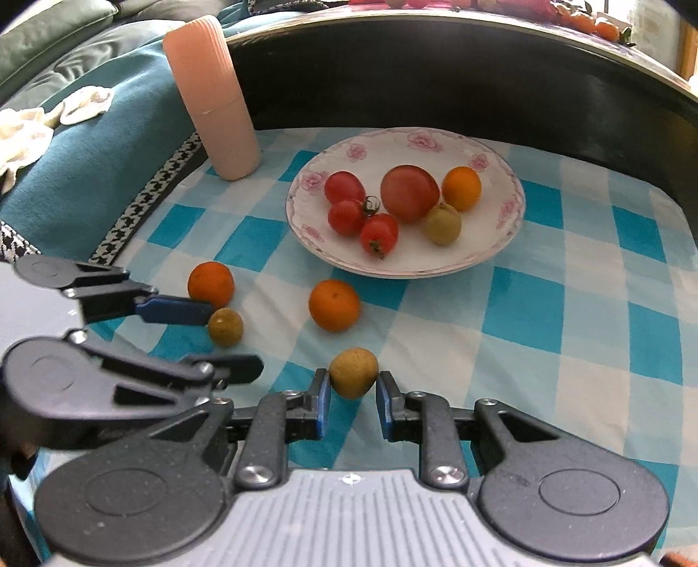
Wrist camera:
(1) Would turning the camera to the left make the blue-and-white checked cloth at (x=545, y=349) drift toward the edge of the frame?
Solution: yes
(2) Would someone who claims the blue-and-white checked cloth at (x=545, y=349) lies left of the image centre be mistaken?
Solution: yes
